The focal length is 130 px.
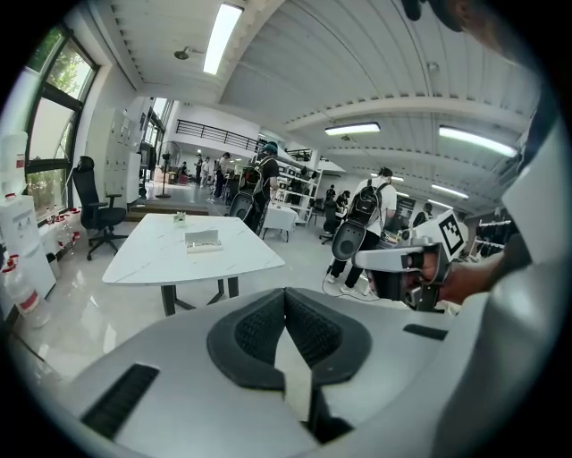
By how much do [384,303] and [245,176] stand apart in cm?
260.2

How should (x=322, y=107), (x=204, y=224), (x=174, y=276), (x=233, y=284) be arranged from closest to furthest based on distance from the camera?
(x=174, y=276) → (x=233, y=284) → (x=204, y=224) → (x=322, y=107)

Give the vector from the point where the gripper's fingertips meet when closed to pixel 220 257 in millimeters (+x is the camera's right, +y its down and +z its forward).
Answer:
(-276, 88, 423)

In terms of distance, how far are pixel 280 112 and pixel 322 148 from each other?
223.5 centimetres

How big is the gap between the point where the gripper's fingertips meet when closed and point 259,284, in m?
1.49

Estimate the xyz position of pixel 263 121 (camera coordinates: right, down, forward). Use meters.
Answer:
(-0.551, -2.819, 3.142)

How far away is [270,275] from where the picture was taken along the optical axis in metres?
1.67

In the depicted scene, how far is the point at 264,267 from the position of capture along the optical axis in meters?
0.54

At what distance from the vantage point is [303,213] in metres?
4.75

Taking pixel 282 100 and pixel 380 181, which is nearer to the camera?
pixel 380 181

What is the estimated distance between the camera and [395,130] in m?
1.98

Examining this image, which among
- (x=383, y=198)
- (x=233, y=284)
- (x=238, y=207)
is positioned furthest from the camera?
(x=238, y=207)

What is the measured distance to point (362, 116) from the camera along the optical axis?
6.519 feet

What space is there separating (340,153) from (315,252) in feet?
12.13

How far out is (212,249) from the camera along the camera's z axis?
55.9 cm

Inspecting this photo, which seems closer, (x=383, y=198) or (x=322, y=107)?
(x=383, y=198)

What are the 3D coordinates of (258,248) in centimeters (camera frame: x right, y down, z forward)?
(-13.0, 12.8, 69.8)

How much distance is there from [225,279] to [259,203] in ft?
3.45

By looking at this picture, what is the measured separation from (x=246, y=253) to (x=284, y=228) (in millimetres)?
2101

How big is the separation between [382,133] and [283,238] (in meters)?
3.39

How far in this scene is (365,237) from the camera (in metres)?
1.42

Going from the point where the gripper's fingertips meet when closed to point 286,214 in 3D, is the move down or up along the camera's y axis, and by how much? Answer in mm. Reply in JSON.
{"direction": "up", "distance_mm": 247}

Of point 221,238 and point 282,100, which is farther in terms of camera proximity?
point 282,100

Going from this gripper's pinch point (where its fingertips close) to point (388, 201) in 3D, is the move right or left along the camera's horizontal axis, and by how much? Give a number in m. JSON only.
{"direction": "right", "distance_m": 1.166}

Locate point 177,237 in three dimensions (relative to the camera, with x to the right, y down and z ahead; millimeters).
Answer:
(-531, 68, 572)

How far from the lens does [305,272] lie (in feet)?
6.26

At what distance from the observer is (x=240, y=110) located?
2639mm
